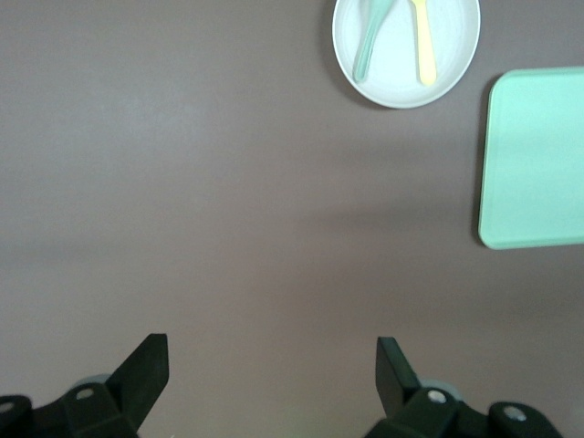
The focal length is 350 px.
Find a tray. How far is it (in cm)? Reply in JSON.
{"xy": [538, 168], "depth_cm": 54.1}
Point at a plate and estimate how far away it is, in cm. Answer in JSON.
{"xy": [401, 84], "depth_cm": 50.0}
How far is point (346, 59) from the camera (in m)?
0.486
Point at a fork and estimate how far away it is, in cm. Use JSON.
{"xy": [422, 41], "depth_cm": 48.5}
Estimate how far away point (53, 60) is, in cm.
46.6
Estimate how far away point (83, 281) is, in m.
0.541
